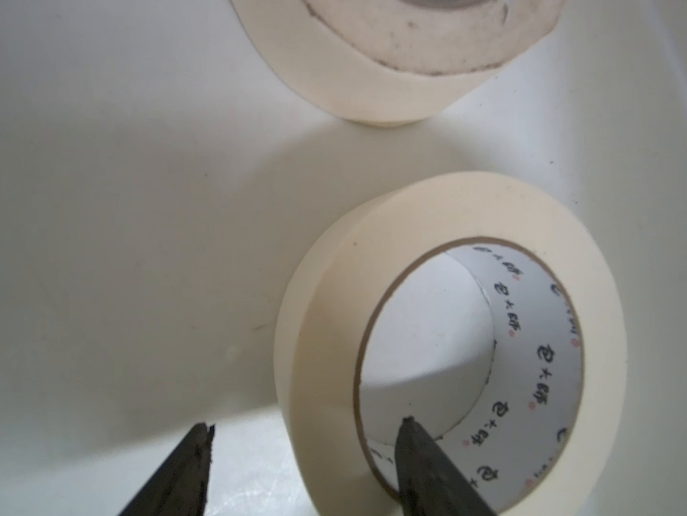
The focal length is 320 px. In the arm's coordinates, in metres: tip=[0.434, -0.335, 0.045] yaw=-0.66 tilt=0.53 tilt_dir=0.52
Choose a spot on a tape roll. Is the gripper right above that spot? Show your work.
Tape roll: at (451, 317)
Spot straight below the gripper: (309, 442)
Error right in the picture ≈ 0.066 m
Error up in the picture ≈ 0.029 m
Picture right, in the arm's axes = (cos(yaw), sin(yaw)) = (cos(-0.66), sin(-0.66)) = (0.790, -0.613)
Picture up, in the arm's axes = (-sin(yaw), cos(yaw)) = (0.613, 0.790)
Move = error right × picture right + error up × picture up = 0.066 × (0.790, -0.613) + 0.029 × (0.613, 0.790) = (0.070, -0.018) m
Goal = tip + move = (0.434, -0.335) + (0.070, -0.018) = (0.504, -0.353) m
Distance to move = √(0.070² + (-0.018)²) = 0.072 m
Lined up (within 0.02 m)? 0.072 ≥ 0.02, so no
